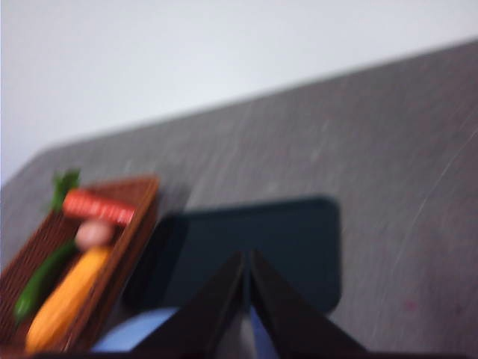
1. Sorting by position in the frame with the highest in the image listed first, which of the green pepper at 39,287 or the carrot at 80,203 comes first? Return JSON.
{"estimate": "the carrot"}
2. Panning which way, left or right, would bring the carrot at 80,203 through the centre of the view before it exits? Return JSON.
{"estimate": "left"}
